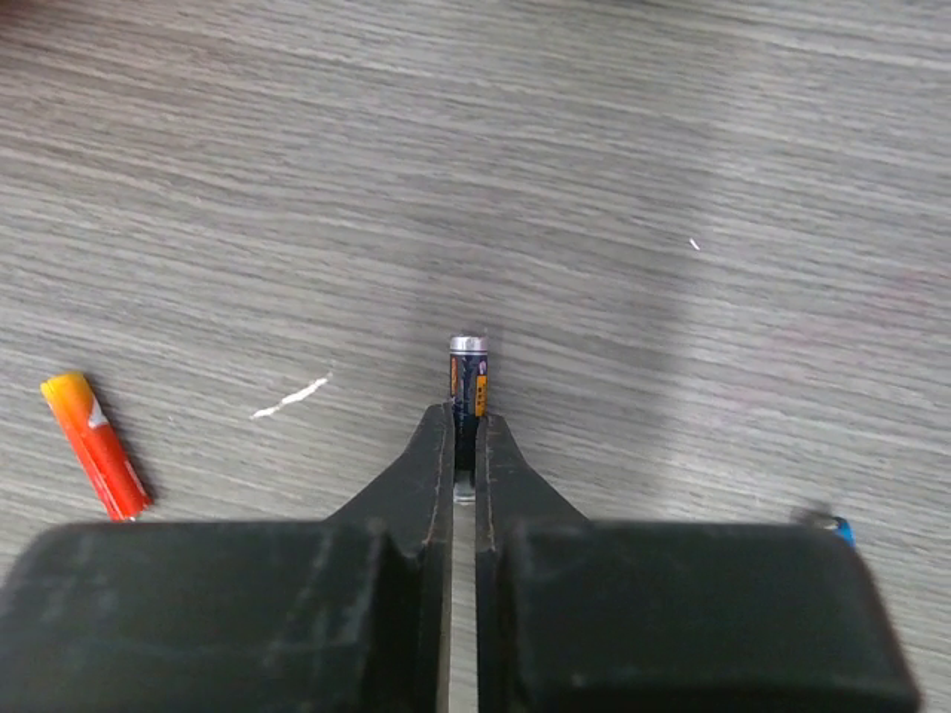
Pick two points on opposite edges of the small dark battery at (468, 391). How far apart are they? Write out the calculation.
True size: about 3.3 cm
Edges: (468, 336), (468, 470)
Apparent size = 470 - 336 = 134 px
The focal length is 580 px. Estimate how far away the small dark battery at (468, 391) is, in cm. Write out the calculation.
Distance = focal length * true size / apparent size = 580 * 3.3 / 134 = 14.3 cm
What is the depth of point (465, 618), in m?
0.15
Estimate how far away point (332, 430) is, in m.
0.15
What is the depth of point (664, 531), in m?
0.04
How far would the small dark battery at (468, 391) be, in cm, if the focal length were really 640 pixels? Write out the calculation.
Distance = focal length * true size / apparent size = 640 * 3.3 / 134 = 15.8 cm
